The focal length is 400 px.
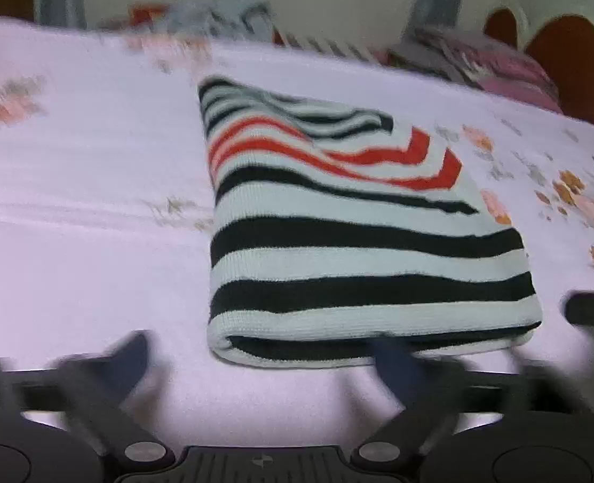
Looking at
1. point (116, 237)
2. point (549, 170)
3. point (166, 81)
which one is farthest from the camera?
point (549, 170)

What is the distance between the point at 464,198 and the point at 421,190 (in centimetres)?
3.8

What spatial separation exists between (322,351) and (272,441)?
52mm

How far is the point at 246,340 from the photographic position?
7.10 inches

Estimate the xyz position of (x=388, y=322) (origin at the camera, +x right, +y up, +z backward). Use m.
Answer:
(0.045, -0.040, -0.191)

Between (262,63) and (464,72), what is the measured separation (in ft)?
3.073

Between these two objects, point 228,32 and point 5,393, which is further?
point 228,32

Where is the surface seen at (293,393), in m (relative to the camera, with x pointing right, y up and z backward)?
(-0.001, -0.074, -0.184)

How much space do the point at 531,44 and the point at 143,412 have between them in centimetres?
205.7

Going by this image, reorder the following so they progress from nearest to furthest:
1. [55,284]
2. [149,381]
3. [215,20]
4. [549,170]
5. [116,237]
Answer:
[149,381] < [55,284] < [116,237] < [549,170] < [215,20]

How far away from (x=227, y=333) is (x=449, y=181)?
225 millimetres

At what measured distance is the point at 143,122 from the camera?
0.340 metres

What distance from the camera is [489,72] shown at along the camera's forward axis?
1115mm

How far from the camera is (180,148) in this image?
0.321m

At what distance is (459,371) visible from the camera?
0.300ft

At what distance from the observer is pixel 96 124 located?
0.321m

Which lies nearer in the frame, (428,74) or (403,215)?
(403,215)

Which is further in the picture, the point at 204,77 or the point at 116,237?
the point at 204,77

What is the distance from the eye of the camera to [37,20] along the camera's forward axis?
130.9cm

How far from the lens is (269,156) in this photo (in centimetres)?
25.2

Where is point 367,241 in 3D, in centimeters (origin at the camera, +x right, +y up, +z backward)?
(3.9, 0.0, -21.9)

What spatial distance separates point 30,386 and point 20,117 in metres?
0.344

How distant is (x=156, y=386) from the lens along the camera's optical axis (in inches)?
6.72
